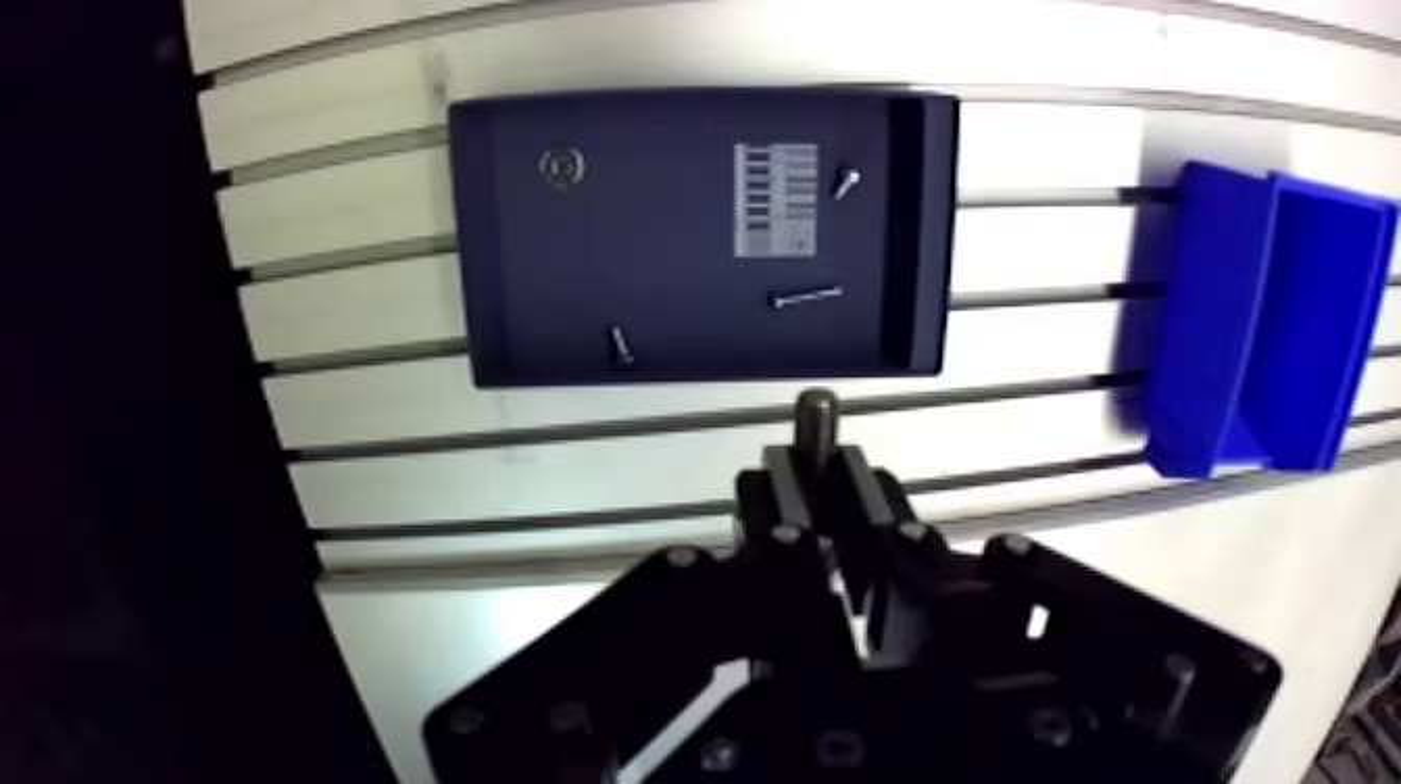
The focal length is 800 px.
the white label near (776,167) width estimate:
4 centimeters
